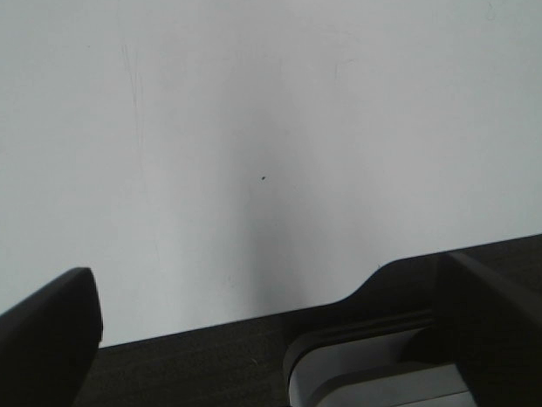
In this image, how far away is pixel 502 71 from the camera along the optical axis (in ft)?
1.240

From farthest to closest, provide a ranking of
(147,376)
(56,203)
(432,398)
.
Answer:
1. (147,376)
2. (432,398)
3. (56,203)

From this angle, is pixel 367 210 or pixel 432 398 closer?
pixel 367 210

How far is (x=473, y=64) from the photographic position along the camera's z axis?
14.84 inches

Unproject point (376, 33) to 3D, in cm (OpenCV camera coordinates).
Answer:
(9.2, -14.9, 37.4)

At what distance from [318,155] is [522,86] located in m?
0.191

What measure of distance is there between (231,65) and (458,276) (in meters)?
0.302

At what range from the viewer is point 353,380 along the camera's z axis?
56.5cm

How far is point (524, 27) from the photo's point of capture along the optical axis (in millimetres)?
382

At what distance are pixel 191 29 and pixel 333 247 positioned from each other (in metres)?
0.222

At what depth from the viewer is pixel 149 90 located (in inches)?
14.19

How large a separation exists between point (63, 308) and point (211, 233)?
252 mm

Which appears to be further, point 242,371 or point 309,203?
point 242,371

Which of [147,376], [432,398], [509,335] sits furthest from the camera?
[147,376]

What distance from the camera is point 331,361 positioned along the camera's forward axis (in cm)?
76.2

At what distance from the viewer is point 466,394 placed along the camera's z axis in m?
0.532

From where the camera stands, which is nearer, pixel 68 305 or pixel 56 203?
pixel 68 305

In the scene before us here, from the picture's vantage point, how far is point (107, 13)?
363mm

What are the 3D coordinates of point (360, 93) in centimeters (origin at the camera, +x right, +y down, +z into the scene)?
(7.8, -9.5, 37.0)

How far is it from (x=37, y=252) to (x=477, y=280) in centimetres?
33.8

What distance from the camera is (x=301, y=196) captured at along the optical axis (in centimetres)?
36.0

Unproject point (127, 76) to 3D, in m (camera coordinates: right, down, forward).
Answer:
(-0.120, -0.107, 0.360)

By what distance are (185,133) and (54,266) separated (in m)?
0.148
